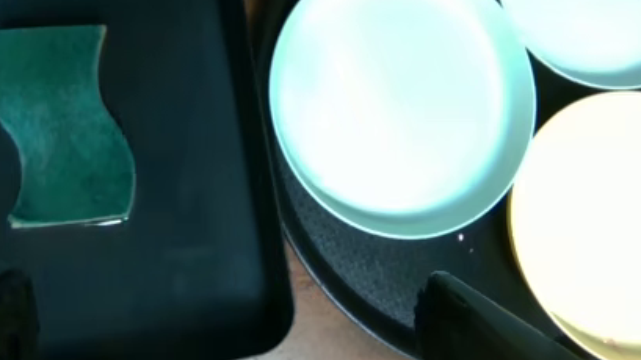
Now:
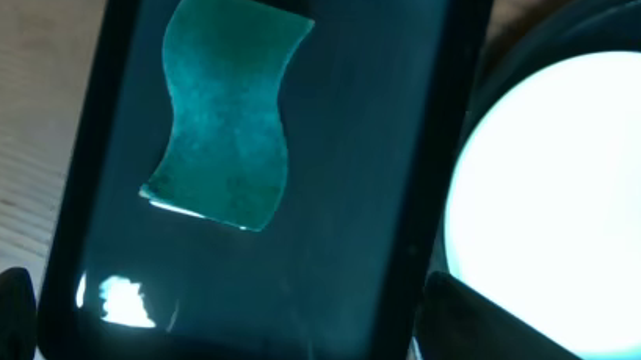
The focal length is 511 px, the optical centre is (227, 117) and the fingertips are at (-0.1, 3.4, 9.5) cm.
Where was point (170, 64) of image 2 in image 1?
out of view
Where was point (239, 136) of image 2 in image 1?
[77, 143]
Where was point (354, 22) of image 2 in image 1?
[142, 14]
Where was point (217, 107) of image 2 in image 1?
[48, 126]
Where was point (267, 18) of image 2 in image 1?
[62, 36]
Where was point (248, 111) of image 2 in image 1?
[77, 119]
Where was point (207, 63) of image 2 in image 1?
[26, 93]
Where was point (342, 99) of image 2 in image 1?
[159, 80]
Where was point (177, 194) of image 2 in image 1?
[42, 212]
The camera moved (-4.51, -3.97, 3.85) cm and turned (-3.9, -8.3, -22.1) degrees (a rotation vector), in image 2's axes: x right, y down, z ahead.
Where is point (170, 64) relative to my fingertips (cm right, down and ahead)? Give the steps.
Match in image 1: out of view, so can't triangulate
Depth ≈ 26.3 cm
Right of the camera = (x - centre x) · depth / focal length = (170 - 227) · 26.3 / 511 = -2.9 cm
Down from the camera = (y - centre y) · depth / focal length = (64 - 117) · 26.3 / 511 = -2.7 cm
From the fingertips = (right, down, depth) - fingertips = (-2.9, -2.7, 26.3) - (-0.1, 3.4, 9.5) = (-2.8, -6.1, 16.8) cm
Between the fingers? no
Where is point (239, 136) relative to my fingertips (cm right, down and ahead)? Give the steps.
Match in image 1: (77, 143)
Lens distortion: small
With the camera's turn undone = (77, 143) rotated by (3.9, 8.3, 22.1) degrees = (160, 66)
Disparity in x = 160 - 239 = -79 px
Pixels from centre = 160 - 227 = -67 px
Depth = (focal length · move right - pixels from centre · move ahead) / disparity = (511 · (-4.51) - (-67) · 3.85) / (-79) = (-2304.61 - (-257.95)) / (-79) = -2046.66 / (-79) = 25.9 cm
Right of the camera = (x - centre x) · depth / focal length = (239 - 227) · 25.9 / 511 = 0.6 cm
Down from the camera = (y - centre y) · depth / focal length = (136 - 117) · 25.9 / 511 = 1.0 cm
From the fingertips = (right, down, depth) - fingertips = (0.6, 1.0, 25.9) - (-0.1, 3.4, 9.5) = (0.7, -2.4, 16.4) cm
Between the fingers? no
